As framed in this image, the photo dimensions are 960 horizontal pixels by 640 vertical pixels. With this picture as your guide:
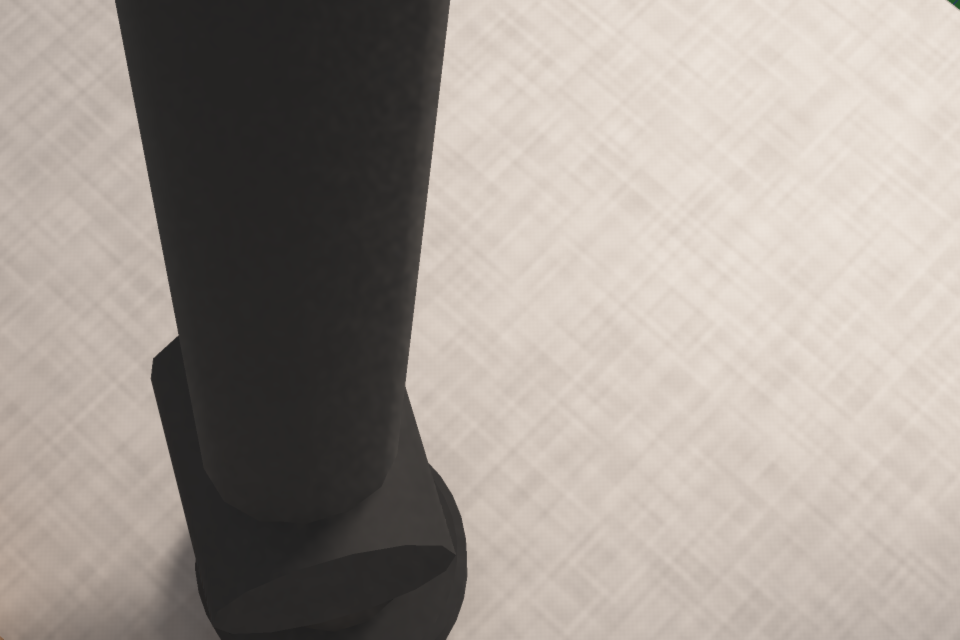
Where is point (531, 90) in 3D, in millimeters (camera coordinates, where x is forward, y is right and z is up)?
(948, 25, 113)

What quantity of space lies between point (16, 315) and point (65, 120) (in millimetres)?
103

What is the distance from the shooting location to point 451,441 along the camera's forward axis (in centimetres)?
88.5

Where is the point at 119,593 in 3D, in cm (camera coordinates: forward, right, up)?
(86.1, -16.2, -12.3)

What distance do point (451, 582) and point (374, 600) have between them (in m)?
0.109

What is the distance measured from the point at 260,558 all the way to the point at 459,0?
0.400m

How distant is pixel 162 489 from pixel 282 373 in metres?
0.378

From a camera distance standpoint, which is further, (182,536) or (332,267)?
(182,536)

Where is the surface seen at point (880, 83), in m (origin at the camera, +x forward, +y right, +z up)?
(0.947, 0.197, 0.117)

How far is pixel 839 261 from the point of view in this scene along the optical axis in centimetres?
91.4

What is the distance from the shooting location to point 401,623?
0.820 m

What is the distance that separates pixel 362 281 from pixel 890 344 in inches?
19.00

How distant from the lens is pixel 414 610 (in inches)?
32.36

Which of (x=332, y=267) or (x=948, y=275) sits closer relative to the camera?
(x=332, y=267)

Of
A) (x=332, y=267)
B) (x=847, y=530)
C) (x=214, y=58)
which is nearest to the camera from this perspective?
(x=214, y=58)

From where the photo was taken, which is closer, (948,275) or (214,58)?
(214,58)

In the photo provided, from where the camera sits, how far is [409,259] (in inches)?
19.50

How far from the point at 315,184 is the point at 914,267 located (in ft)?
1.828

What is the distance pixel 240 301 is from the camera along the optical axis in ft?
1.553

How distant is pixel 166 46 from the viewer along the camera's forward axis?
1.213 ft

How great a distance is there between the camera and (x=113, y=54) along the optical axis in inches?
37.65

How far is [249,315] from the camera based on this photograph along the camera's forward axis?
0.481 m

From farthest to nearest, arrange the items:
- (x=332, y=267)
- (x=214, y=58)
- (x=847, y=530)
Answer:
(x=847, y=530), (x=332, y=267), (x=214, y=58)
